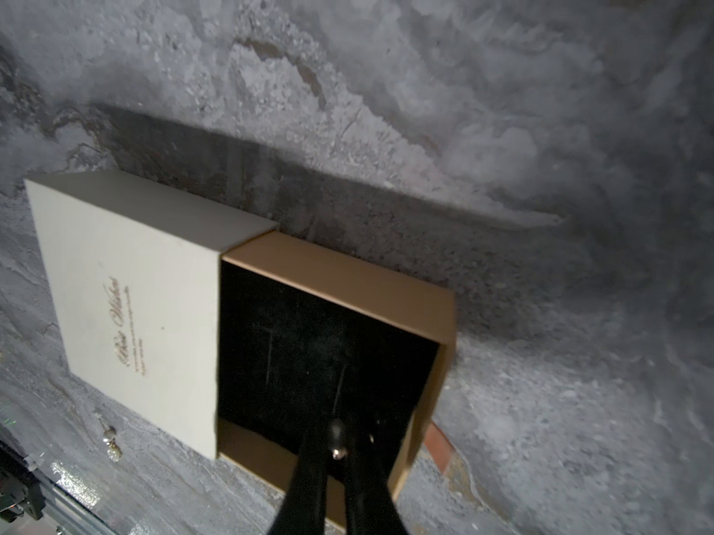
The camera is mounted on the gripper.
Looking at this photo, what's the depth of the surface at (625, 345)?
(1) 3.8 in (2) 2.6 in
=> 1
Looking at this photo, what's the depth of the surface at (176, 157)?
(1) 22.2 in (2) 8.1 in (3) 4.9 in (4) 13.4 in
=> 3
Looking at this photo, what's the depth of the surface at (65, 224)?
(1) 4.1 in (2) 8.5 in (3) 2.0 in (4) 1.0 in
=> 1
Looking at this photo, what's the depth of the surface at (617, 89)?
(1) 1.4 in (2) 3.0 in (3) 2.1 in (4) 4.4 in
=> 2
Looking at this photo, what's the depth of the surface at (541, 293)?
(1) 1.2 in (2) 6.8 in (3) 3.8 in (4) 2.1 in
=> 3
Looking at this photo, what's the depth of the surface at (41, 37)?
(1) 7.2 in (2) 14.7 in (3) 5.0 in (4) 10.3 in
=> 3
